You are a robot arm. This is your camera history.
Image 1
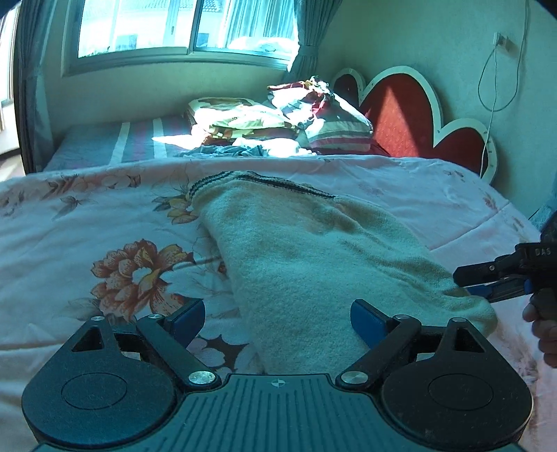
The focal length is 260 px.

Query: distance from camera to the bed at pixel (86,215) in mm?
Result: 259
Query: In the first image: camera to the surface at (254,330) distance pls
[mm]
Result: 171
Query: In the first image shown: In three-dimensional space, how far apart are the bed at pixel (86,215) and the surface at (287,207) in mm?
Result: 249
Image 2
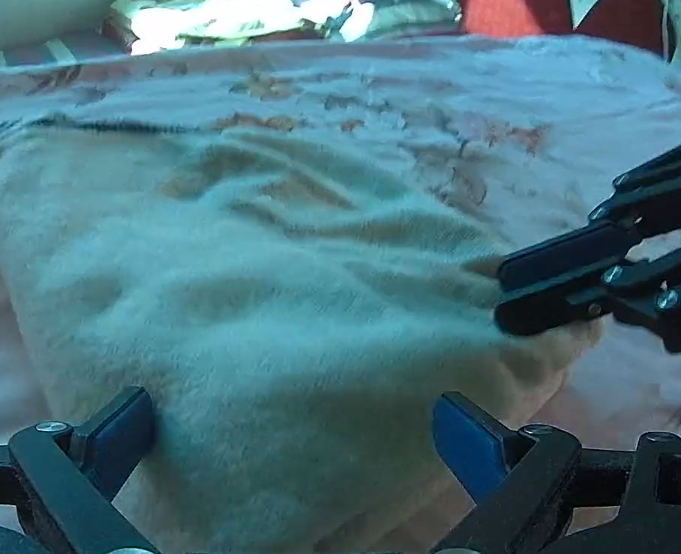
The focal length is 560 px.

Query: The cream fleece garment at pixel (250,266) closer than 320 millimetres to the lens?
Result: yes
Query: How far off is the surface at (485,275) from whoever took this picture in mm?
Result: 239
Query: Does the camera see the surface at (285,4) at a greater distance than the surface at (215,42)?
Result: yes
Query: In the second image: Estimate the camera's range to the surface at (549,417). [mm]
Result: 250
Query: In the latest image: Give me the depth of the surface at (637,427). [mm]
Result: 250
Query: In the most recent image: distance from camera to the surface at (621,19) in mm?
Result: 1397
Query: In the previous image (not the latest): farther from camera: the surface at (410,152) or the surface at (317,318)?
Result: surface at (410,152)
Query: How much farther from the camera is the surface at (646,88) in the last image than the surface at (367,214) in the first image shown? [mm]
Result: 534
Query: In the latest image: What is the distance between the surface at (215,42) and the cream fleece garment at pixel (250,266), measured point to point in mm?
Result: 1327
